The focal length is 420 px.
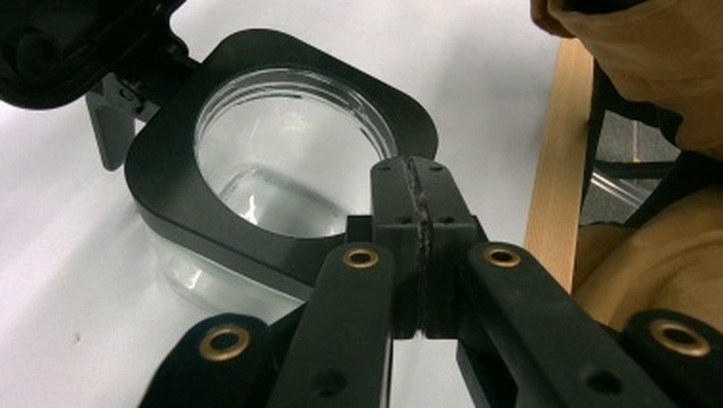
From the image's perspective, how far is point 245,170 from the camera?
20.2 cm

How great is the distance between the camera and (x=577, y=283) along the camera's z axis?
0.261m

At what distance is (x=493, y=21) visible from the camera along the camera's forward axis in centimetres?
33.0

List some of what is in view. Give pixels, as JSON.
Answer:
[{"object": "sleeve", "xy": [678, 86]}, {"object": "container", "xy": [287, 153]}]

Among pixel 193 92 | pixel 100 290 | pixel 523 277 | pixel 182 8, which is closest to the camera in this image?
pixel 523 277

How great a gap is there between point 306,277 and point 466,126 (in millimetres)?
196

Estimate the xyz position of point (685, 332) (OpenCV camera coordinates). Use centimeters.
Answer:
(4.7, 1.9, 5.8)

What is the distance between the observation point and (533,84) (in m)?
0.306

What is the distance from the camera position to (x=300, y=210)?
20.0cm

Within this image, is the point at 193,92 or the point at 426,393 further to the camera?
the point at 426,393

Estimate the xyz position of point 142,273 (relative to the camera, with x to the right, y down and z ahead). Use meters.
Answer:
(-0.087, 0.028, 0.167)

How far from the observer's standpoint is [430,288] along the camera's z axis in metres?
0.086

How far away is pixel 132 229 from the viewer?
0.570ft

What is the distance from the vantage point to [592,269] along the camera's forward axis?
0.268 metres

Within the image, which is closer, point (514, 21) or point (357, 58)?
point (357, 58)

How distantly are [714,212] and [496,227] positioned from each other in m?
0.162

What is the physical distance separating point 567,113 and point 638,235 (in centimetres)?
10.1

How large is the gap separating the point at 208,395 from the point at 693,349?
0.064m
